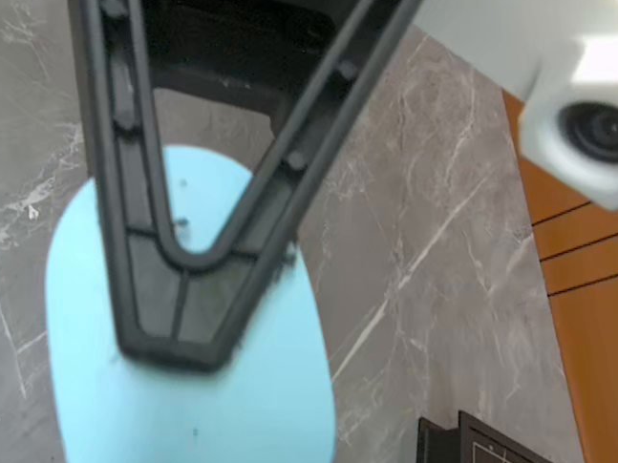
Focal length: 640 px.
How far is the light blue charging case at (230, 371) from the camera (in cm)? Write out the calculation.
Actual size ~ 3.9 cm
Edge pixels: (54, 392), (327, 361)
Size in the image = sqrt((327 - 54)**2 + (392 - 361)**2) = 275 px
Depth = focal length * actual size / size in the image = 640 * 3.9 / 275 = 9.1 cm
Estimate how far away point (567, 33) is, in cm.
13.4
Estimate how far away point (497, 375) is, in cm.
54.2
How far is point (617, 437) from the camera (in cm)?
57.8
